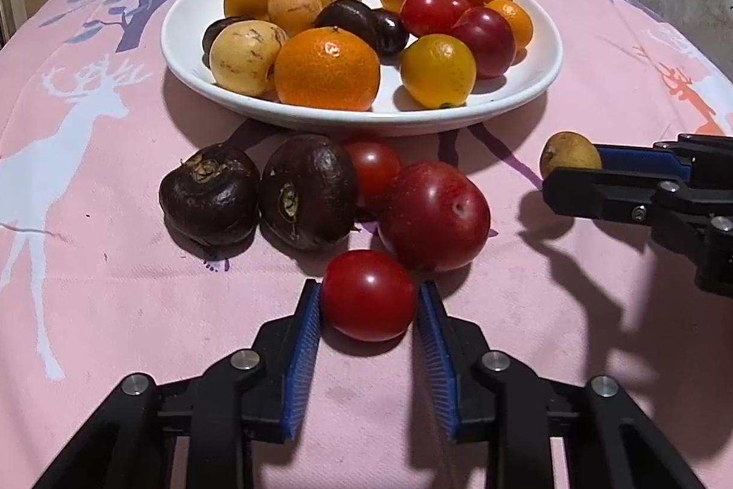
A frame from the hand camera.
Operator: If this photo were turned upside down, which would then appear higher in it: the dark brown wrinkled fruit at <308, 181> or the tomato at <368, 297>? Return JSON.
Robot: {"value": "the tomato"}
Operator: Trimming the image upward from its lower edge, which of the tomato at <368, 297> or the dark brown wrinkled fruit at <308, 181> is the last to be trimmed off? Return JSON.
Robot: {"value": "the dark brown wrinkled fruit"}
